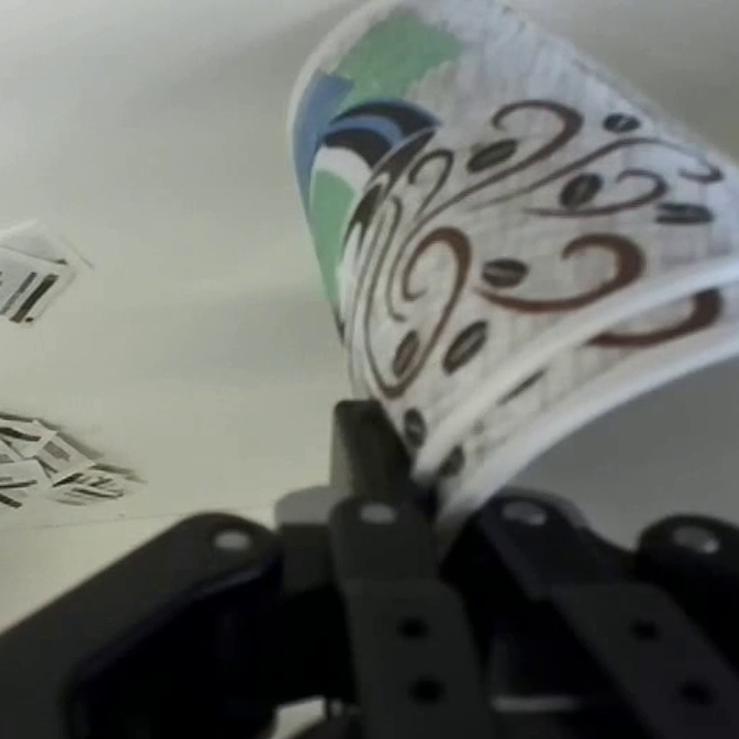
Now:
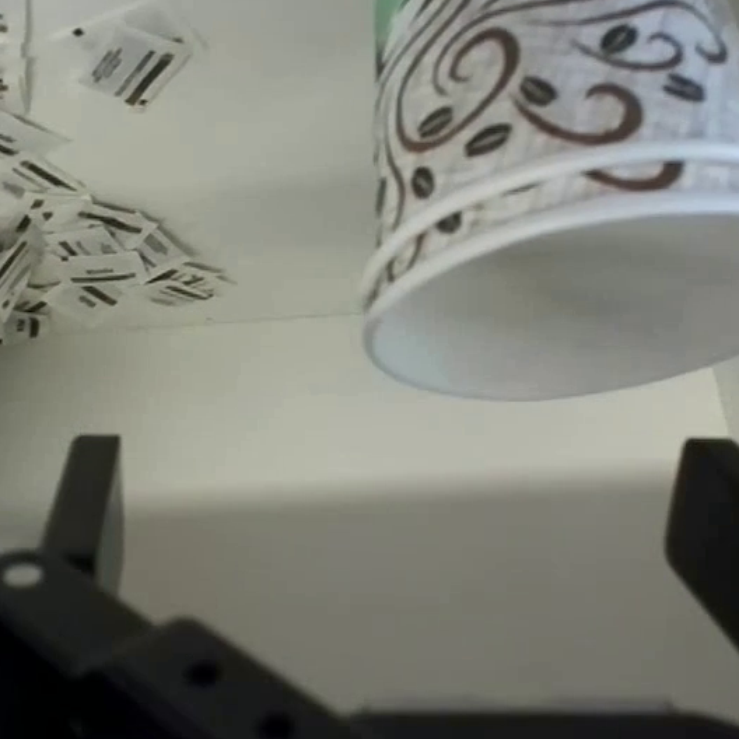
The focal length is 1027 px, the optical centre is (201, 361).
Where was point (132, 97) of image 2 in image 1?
[17, 315]
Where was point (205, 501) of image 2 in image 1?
hidden
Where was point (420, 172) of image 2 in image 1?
moved
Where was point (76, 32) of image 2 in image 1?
out of view
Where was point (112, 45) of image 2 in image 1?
out of view
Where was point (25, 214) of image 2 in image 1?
out of view
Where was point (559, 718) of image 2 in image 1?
on the gripper
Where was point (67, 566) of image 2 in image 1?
on the gripper
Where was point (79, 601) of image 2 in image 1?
on the gripper
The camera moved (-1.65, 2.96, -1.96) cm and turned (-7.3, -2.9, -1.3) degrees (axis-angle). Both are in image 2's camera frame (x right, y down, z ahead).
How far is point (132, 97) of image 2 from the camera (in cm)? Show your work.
Match in image 1: (17, 315)
Lens distortion: small
With the camera's turn undone = (17, 315) rotated by (7.3, 2.9, 1.3) degrees = (71, 180)
Disparity in y = 180 − 97 = 83 px
Pixels from centre = 180 − 361 = -181 px
Depth = (focal length × move down − pixels from centre × move ahead) / disparity = (1027 × 2.96 − (-181) × (-1.96)) / 83 = (3039.92 − 354.76) / 83 = 2685.16 / 83 = 32.4 cm
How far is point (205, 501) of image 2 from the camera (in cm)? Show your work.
Match in image 1: hidden, so can't triangulate
Depth by eye ≈ 46.2 cm
